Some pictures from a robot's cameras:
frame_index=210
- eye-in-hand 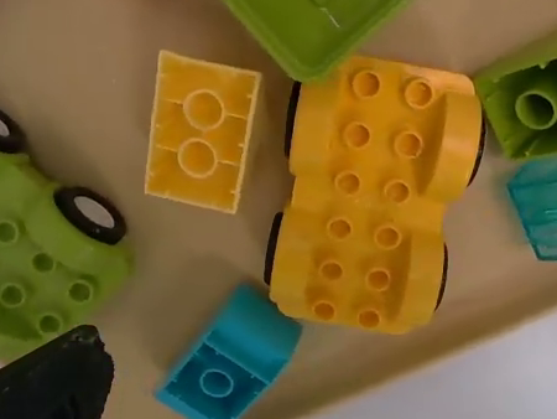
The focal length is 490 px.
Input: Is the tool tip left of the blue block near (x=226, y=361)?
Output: No.
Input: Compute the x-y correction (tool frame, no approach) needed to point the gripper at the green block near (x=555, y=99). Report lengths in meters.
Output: 0.066 right, 0.030 up
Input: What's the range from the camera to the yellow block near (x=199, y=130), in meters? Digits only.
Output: 0.159
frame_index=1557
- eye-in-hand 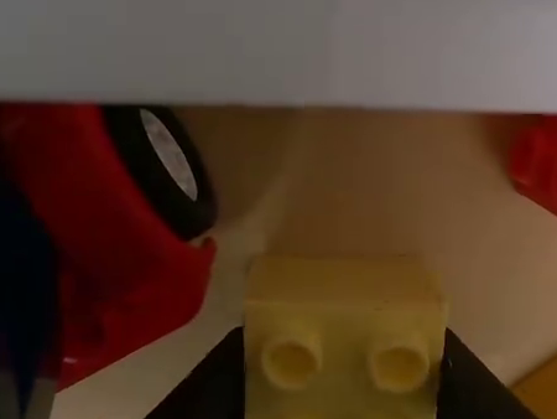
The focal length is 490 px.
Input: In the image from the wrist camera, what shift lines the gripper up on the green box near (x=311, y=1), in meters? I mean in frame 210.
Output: 0.008 left, 0.056 up
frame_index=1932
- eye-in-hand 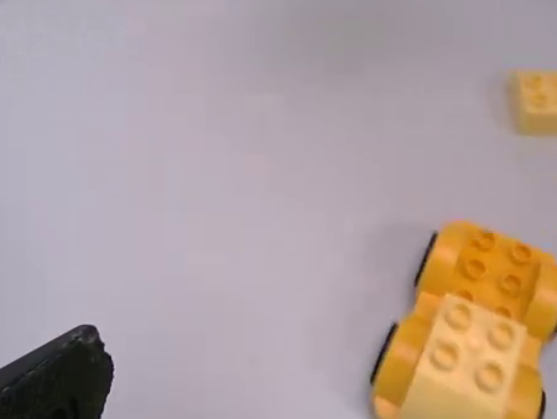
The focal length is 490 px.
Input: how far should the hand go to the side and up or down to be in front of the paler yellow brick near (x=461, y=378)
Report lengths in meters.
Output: 0.042 right, 0.061 down
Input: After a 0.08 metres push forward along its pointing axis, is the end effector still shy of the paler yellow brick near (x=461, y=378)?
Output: No.
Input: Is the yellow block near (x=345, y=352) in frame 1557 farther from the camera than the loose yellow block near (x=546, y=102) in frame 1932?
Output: No.
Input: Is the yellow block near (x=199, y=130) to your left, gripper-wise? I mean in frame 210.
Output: Yes.
